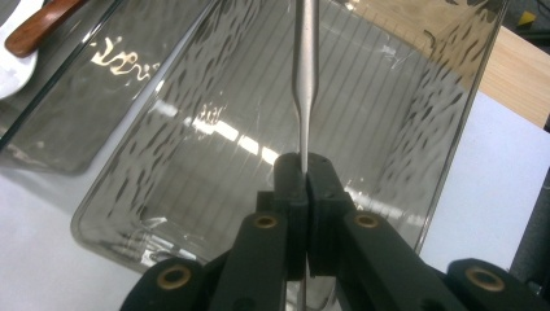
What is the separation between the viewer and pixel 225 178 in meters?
0.209

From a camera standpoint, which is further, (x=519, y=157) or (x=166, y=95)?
(x=519, y=157)

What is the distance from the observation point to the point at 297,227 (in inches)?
3.05

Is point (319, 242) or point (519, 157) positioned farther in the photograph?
point (519, 157)

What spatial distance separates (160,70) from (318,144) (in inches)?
5.32

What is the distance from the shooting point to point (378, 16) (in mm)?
246

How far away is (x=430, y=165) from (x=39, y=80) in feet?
0.896

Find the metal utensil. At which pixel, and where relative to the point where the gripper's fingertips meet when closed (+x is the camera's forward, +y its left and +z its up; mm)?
(305, 78), offset (-10, -2, 34)

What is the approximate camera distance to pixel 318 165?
0.099 m

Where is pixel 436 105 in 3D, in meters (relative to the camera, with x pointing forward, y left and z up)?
(0.194, -0.112, 0.034)

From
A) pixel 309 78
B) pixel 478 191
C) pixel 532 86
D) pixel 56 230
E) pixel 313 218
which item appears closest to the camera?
pixel 313 218

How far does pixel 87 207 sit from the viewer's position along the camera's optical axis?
0.127 m

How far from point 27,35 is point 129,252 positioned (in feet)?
0.552

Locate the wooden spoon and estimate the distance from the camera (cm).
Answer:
(38, 25), 19.2 cm

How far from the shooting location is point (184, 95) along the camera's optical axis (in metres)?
0.170

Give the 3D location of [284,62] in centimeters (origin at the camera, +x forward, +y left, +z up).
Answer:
(23.2, -0.8, 7.6)

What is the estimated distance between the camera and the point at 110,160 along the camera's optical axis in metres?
0.129

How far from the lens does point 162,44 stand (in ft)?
0.659

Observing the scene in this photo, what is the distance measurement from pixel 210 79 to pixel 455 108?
0.535 ft
